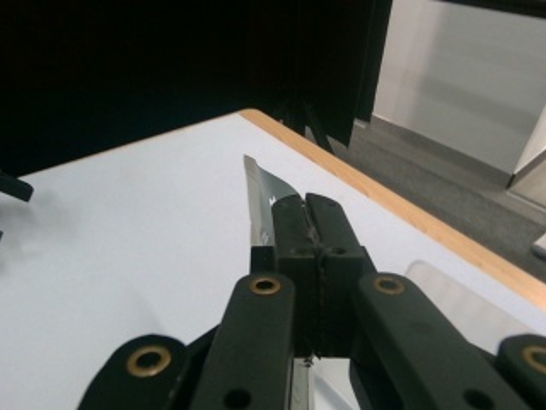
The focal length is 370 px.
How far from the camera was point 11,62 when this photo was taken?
3.034ft

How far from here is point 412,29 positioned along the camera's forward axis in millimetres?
1687

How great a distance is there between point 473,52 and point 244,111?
49.27 inches

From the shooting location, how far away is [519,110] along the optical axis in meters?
1.470

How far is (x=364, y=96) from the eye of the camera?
2.016 metres

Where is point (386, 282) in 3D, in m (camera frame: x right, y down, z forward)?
(0.022, 0.015, 0.073)

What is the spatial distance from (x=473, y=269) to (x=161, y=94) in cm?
111.1

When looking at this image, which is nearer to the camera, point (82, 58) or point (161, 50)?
point (82, 58)

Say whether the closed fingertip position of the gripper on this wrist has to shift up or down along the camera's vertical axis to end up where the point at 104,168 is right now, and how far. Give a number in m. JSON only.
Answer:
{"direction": "up", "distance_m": 0.062}

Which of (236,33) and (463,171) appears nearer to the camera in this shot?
(236,33)

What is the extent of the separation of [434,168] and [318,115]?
0.617 metres

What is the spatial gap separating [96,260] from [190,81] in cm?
100.6

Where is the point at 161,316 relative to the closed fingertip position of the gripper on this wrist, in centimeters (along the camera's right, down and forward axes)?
(-11.9, 10.4, 25.3)

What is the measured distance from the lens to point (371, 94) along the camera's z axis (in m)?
1.997

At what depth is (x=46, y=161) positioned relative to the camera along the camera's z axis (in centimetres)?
109.7

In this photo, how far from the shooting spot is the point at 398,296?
0.068 m

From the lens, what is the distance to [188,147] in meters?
0.611

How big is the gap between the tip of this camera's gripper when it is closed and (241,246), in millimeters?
333

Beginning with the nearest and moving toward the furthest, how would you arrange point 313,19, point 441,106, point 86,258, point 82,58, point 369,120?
point 86,258
point 82,58
point 313,19
point 441,106
point 369,120

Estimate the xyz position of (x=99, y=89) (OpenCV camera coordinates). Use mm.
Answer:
(-517, -344, 1100)

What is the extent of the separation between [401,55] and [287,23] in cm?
65.1

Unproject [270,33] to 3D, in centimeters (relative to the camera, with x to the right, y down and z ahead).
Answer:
(-1.0, -66.0, 142.3)

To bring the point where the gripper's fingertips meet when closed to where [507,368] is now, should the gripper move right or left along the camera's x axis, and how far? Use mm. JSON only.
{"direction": "right", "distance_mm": 27}

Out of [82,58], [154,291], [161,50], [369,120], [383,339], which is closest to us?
[383,339]

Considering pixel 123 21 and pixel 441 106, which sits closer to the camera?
pixel 123 21

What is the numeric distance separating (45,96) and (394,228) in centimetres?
100.5

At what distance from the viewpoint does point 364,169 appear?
175.7 centimetres
